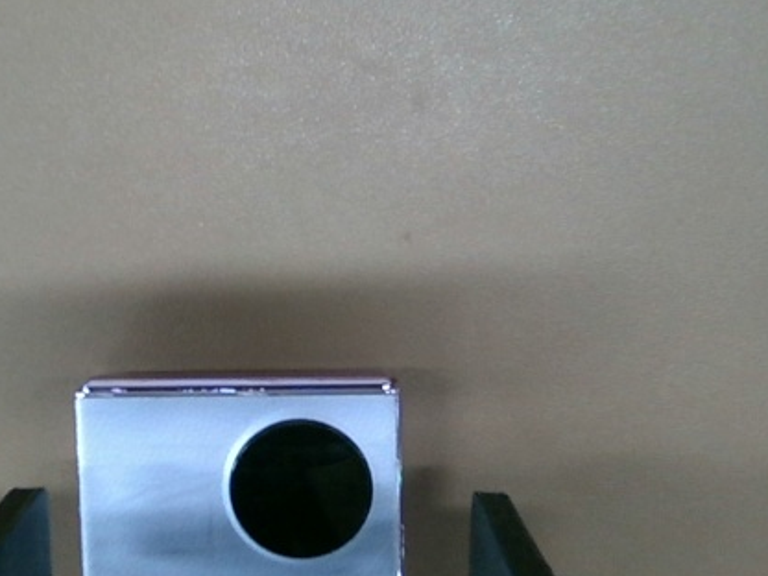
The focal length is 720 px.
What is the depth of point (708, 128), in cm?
16.7
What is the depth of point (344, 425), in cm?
16.0
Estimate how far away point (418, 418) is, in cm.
17.5
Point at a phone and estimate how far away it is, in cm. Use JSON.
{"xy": [240, 528], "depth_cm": 16.2}
